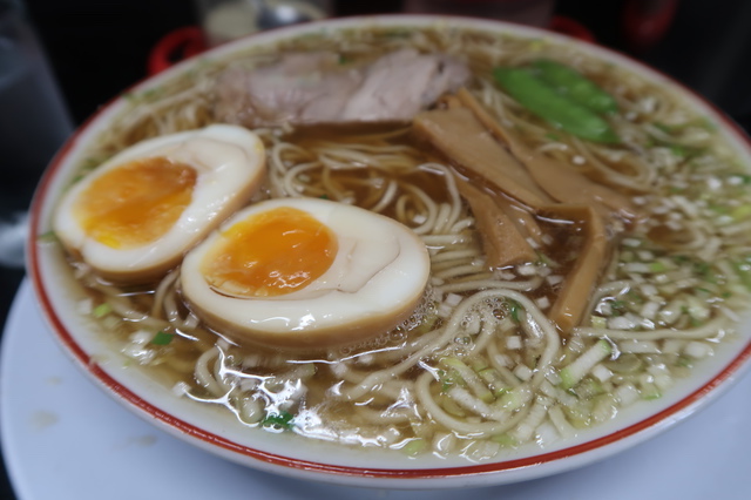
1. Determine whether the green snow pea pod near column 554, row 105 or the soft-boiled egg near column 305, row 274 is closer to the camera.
The soft-boiled egg is closer to the camera.
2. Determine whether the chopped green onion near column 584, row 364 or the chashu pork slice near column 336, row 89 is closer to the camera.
The chopped green onion is closer to the camera.
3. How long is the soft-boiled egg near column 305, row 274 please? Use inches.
Estimated 2.1 inches.
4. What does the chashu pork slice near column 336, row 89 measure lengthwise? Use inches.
Estimated 3.1 inches.
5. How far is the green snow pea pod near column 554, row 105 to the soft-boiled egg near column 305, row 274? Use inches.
4.2 inches
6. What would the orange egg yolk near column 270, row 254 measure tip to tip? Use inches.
It's 1.2 inches long.
